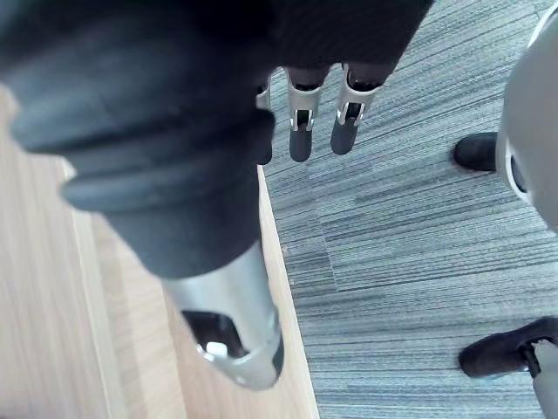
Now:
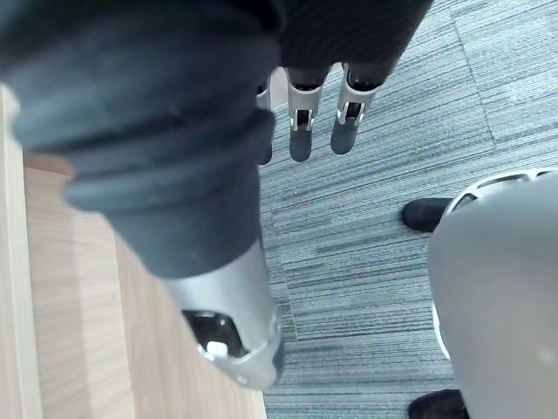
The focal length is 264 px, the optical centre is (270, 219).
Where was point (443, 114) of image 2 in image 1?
[497, 39]
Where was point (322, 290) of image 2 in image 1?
[362, 240]
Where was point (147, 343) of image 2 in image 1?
hidden
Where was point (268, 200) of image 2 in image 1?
hidden
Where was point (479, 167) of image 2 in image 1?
hidden
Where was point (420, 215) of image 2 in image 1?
[475, 152]
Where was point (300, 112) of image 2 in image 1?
on the gripper
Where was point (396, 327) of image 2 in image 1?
[444, 273]
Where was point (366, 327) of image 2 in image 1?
[411, 275]
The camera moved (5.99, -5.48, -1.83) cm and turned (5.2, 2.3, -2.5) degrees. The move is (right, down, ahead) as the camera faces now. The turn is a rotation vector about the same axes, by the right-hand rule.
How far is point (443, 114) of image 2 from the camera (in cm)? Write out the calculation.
Match in image 1: (497, 39)
Lens distortion: too large to triangulate
Estimated depth ≈ 53.6 cm
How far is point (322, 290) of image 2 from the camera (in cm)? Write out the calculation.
Match in image 1: (362, 240)
Lens distortion: small
Without the rotation = (362, 240) rotated by (-5.2, -2.3, 2.5) degrees = (350, 268)
Parallax in x = 350 − 322 = 28 px
Pixels from centre = 350 − 270 = 80 px
Depth = (focal length × move right − pixels from centre × move ahead) / parallax = (264 × 5.99 − 80 × (-1.83)) / 28 = (1581.36 − (-146.4)) / 28 = 1727.76 / 28 = 61.7 cm
